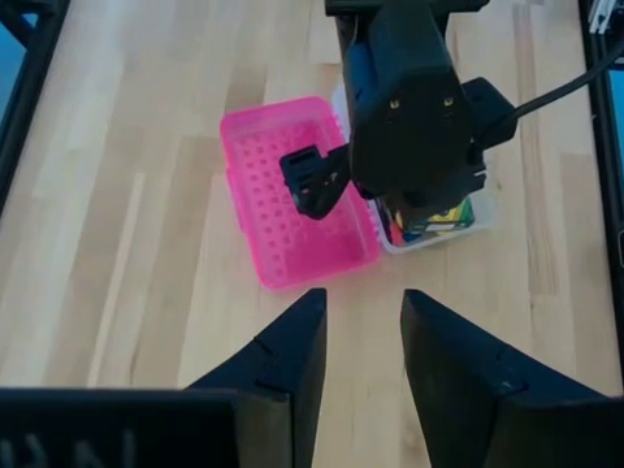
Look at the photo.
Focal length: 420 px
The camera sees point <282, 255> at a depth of 473 mm.
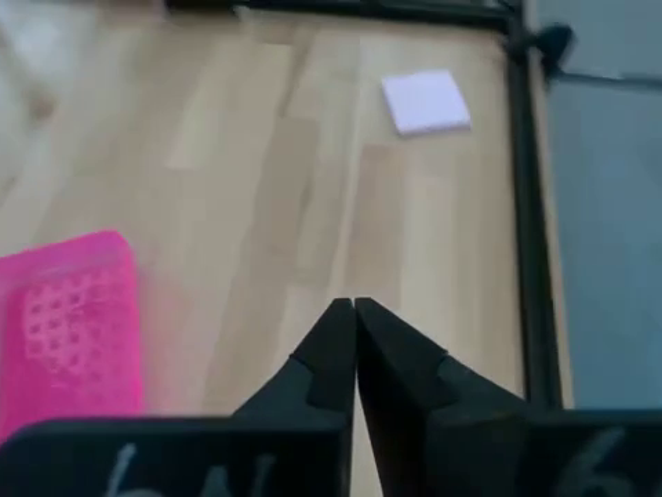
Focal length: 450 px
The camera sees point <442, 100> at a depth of 474 mm.
